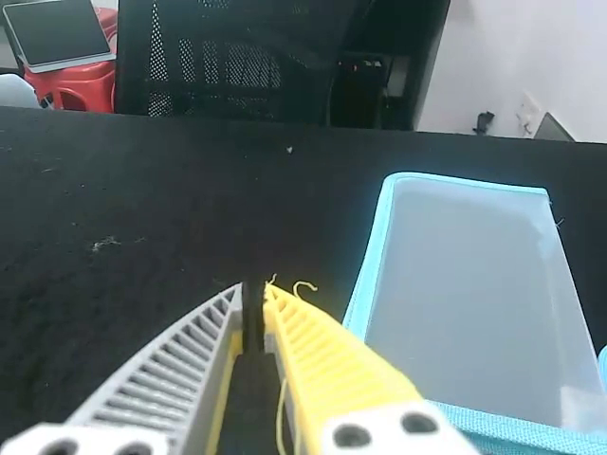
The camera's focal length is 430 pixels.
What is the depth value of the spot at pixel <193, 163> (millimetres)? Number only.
392
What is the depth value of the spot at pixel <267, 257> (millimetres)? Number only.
301
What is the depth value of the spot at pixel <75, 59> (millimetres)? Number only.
1080
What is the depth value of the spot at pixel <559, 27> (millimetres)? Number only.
1160
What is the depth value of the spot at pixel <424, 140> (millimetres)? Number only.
438
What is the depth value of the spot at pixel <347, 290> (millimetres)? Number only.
282
